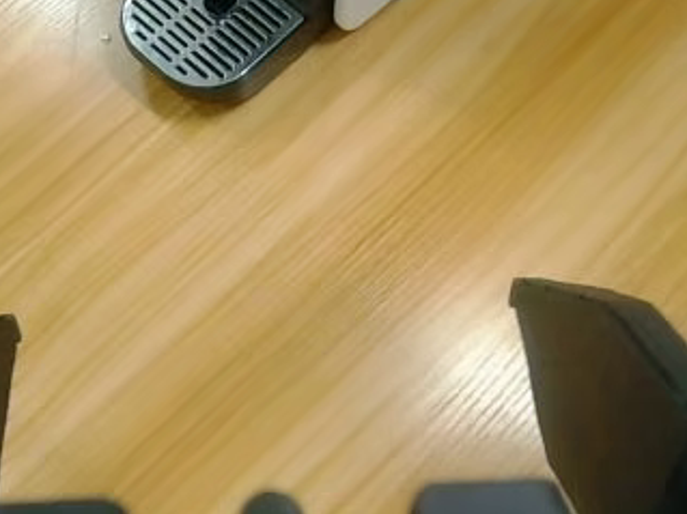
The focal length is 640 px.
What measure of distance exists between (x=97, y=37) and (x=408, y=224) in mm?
206

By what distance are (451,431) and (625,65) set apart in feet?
0.750

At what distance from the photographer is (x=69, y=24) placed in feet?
1.234

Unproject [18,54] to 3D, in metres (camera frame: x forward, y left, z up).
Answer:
(0.366, 0.184, 0.115)

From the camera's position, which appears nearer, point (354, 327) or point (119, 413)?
point (119, 413)

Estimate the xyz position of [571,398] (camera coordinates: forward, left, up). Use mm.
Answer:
(105, -36, -23)

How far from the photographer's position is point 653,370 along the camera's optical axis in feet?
0.282

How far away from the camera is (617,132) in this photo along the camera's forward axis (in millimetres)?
375

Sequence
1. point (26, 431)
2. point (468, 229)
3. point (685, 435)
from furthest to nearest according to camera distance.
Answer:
point (468, 229), point (26, 431), point (685, 435)

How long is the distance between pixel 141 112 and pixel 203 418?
17.4 cm

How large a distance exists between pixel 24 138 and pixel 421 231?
0.219 m

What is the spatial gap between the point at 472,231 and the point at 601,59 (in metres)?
0.129

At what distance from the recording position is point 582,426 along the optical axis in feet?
0.332

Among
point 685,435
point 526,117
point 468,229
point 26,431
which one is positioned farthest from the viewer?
point 526,117

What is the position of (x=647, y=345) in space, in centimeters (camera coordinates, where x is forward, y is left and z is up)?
(9.0, -4.0, -1.2)

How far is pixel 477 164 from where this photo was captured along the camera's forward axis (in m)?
0.360

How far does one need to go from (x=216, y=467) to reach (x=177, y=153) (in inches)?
6.67

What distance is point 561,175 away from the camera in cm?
36.1

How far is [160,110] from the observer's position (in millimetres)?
359

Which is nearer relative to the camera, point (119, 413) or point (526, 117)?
point (119, 413)

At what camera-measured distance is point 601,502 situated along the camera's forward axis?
0.094m

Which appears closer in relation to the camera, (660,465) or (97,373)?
(660,465)

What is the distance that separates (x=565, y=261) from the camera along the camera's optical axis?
0.342m
